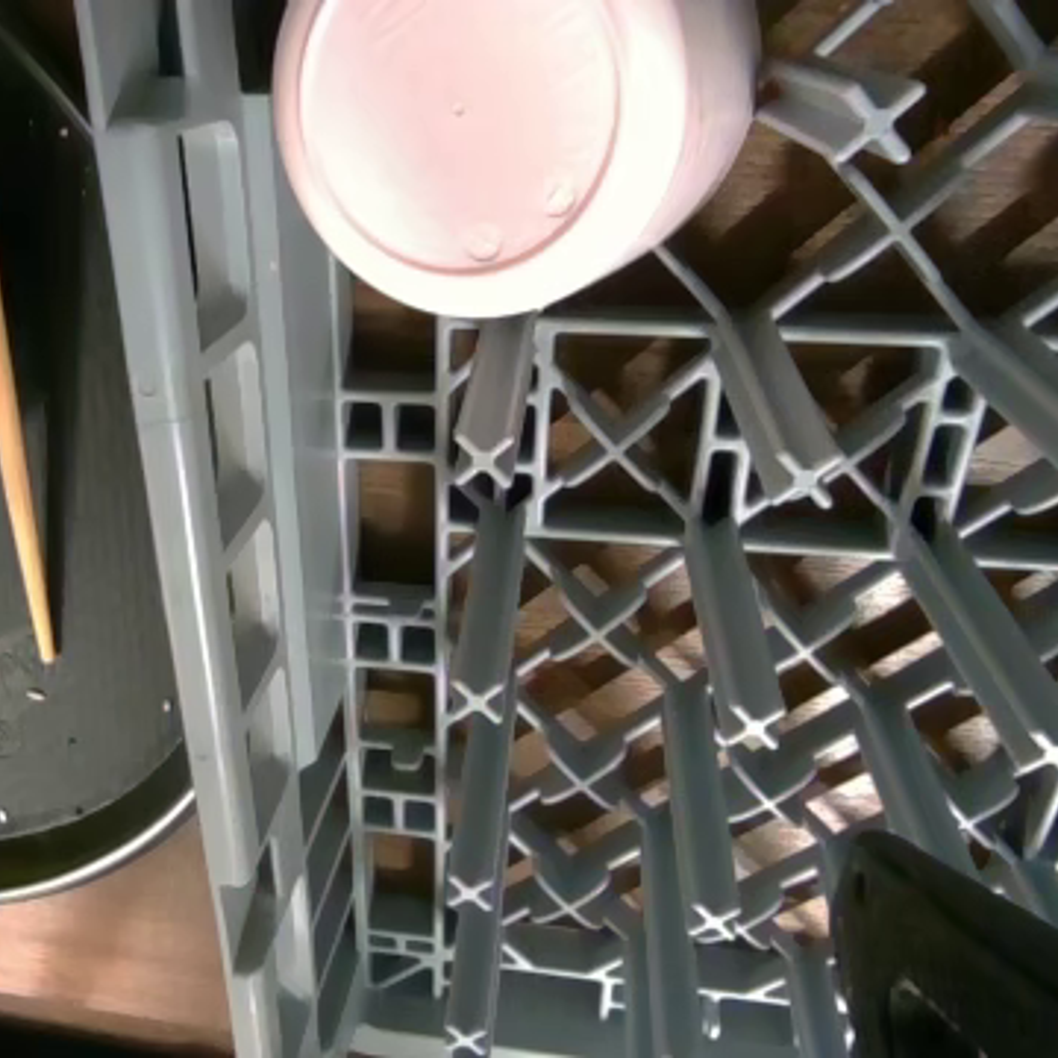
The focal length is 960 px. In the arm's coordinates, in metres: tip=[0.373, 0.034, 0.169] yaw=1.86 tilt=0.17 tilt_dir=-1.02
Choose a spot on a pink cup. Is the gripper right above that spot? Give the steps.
Pink cup: pixel (506, 133)
Going straight down, the gripper lands at: (504, 367)
Gap right in the picture ≈ 0.003 m
Gap up in the picture ≈ 0.064 m
Picture right, in the arm's axes = (cos(yaw), sin(yaw)) = (cos(1.86), sin(1.86)) = (-0.285, 0.958)
Picture up, in the arm's axes = (-sin(yaw), cos(yaw)) = (-0.958, -0.285)
Move = gap right × picture right + gap up × picture up = 0.003 × (-0.285, 0.958) + 0.064 × (-0.958, -0.285) = (-0.062, -0.015) m
Goal = tip + move = (0.373, 0.034) + (-0.062, -0.015) = (0.311, 0.019) m
Length of the move = √((-0.062)² + (-0.015)²) = 0.064 m
Lined up (within 0.02 m)? 0.064 ≥ 0.02, so no
